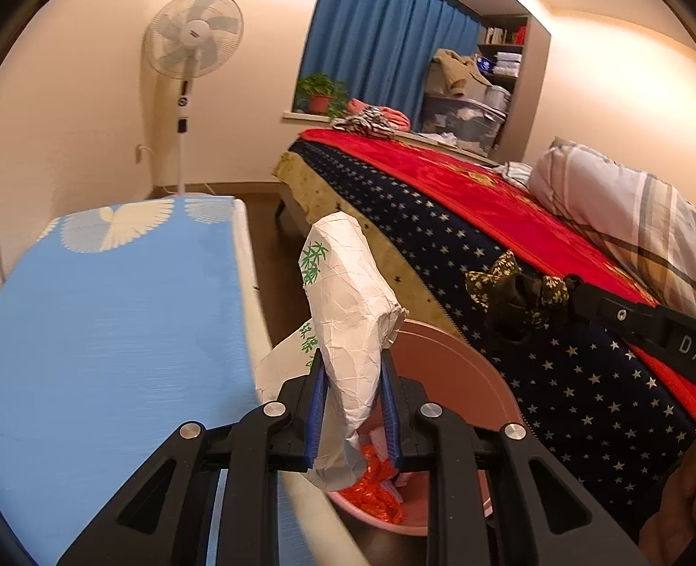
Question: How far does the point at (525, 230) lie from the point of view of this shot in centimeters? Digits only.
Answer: 32.5

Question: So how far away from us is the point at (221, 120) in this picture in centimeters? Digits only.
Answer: 120.2

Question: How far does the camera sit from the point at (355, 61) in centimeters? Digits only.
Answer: 176.2

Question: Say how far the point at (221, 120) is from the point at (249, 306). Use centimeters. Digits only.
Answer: 139.9

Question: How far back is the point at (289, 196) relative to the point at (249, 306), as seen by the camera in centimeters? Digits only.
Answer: 78.5

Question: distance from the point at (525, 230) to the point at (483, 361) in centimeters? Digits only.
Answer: 18.8

